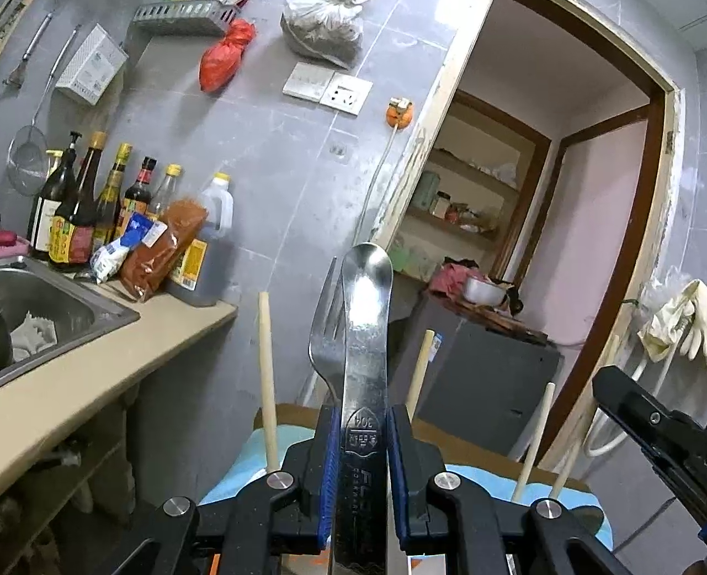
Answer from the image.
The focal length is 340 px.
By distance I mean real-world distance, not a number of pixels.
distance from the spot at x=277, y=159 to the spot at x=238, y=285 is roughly 27.3 centimeters
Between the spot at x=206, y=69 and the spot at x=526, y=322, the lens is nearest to the spot at x=206, y=69.
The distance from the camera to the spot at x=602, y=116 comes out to 127.2 centimeters.
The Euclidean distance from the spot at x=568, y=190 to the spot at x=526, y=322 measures 77.0 centimeters.
